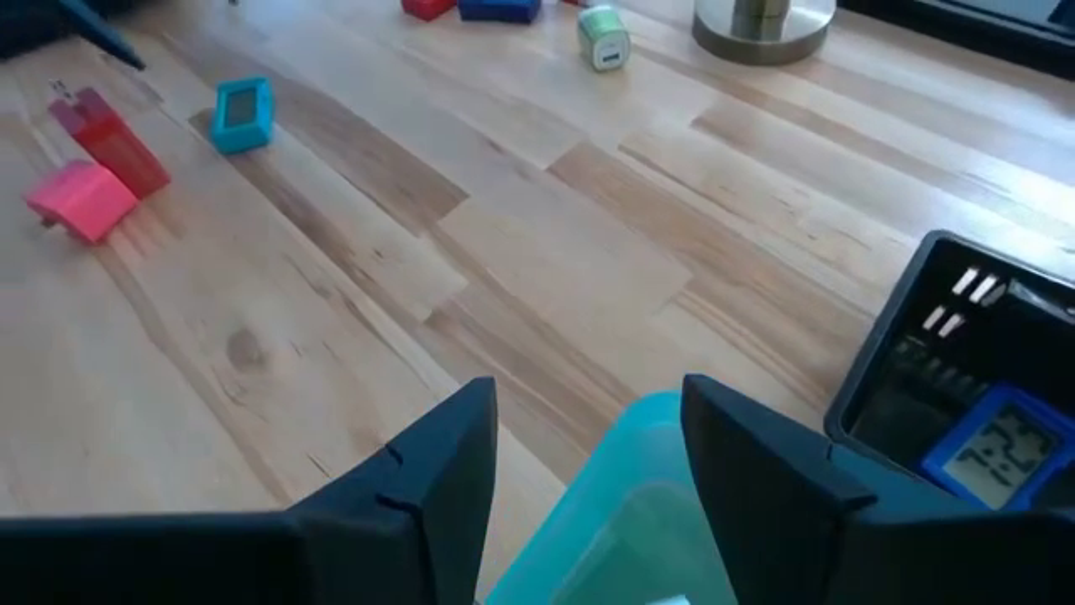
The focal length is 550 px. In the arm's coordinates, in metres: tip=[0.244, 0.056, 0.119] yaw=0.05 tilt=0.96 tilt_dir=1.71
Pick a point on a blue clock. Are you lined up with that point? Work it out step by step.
Blue clock: pixel (991, 454)
Spot straight below the gripper: (618, 530)
Error right in the picture: about 0.147 m
Error up in the picture: about 0.022 m
Picture right, in the arm's axes = (cos(yaw), sin(yaw)) = (cos(0.05), sin(0.05)) = (0.999, 0.050)
Picture up, in the arm's axes = (-sin(yaw), cos(yaw)) = (-0.050, 0.999)
Move = error right * picture right + error up * picture up = 0.147 * (0.999, 0.050) + 0.022 * (-0.050, 0.999) = (0.146, 0.029) m
New position = tip + move = (0.244, 0.056) + (0.146, 0.029) = (0.390, 0.085) m
Distance to move = sqrt(0.146^2 + 0.029^2) = 0.149 m
Lined up (within 0.02 m)? 0.149 >= 0.02, so no
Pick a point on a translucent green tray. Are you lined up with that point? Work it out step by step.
Translucent green tray: pixel (639, 503)
Spot straight below the gripper: (618, 530)
Error right in the picture: about 0.010 m
Error up in the picture: about 0.011 m
Picture right, in the arm's axes = (cos(yaw), sin(yaw)) = (cos(0.05), sin(0.05)) = (0.999, 0.050)
Picture up, in the arm's axes = (-sin(yaw), cos(yaw)) = (-0.050, 0.999)
Move = error right * picture right + error up * picture up = 0.010 * (0.999, 0.050) + 0.011 * (-0.050, 0.999) = (0.009, 0.011) m
New position = tip + move = (0.244, 0.056) + (0.009, 0.011) = (0.253, 0.067) m
Distance to move = sqrt(0.009^2 + 0.011^2) = 0.014 m
Lined up (within 0.02 m)? 0.014 < 0.02, so yes
